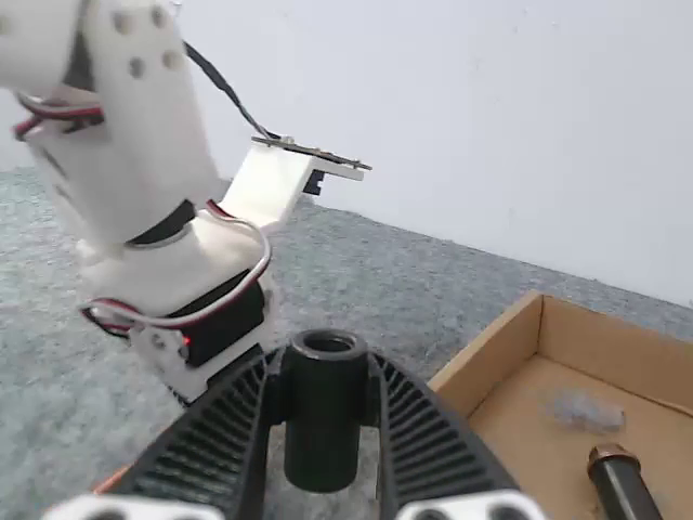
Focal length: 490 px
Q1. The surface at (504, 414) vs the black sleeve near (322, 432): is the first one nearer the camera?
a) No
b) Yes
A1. a)

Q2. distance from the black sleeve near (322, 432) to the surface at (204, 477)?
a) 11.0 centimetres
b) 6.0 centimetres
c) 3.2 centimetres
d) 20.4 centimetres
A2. c)

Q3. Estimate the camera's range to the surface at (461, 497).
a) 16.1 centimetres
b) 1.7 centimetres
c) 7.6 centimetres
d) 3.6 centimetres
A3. c)

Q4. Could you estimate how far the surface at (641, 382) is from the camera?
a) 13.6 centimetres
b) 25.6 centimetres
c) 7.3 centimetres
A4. b)

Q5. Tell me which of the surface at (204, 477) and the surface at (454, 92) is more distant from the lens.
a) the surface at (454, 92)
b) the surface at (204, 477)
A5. a)

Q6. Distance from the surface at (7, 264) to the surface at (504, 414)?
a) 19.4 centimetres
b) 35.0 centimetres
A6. b)

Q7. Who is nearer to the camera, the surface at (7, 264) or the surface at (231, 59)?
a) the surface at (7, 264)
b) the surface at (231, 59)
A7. a)

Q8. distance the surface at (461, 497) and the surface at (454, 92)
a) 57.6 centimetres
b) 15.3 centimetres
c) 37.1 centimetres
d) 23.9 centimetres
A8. c)

